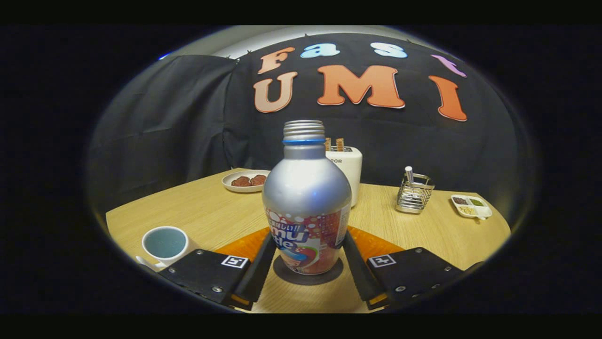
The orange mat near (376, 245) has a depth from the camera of 100 mm.
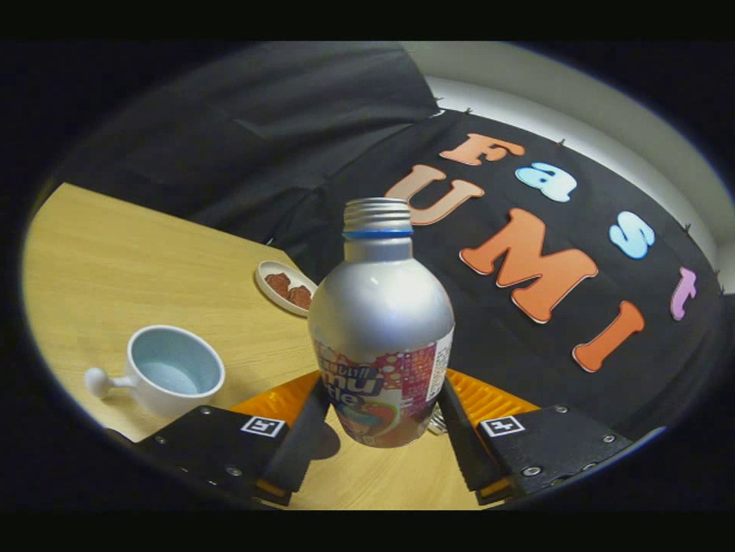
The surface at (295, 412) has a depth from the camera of 92 mm.
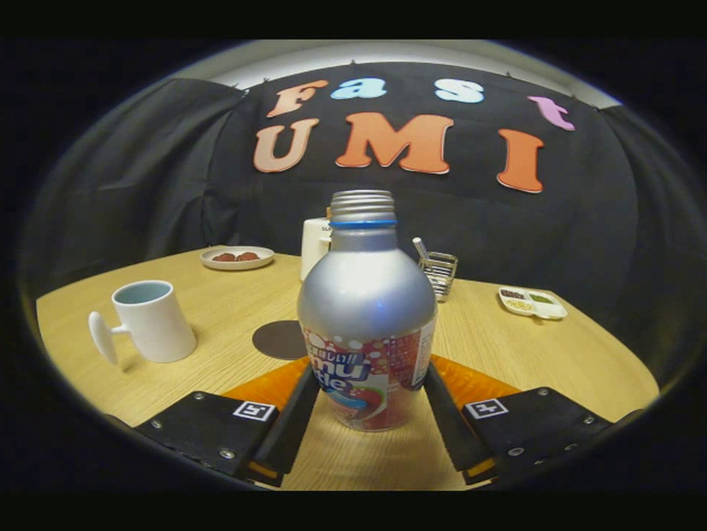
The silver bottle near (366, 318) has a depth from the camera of 90 mm.
